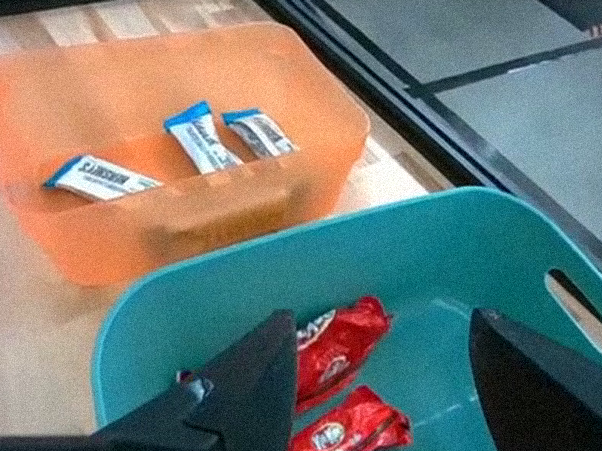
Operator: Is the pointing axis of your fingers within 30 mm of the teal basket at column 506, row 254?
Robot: No.
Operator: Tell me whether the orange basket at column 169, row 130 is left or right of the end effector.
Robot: Left.
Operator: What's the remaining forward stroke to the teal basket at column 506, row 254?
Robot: About 147 mm.
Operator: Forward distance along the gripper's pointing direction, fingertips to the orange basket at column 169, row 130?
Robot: About 235 mm.
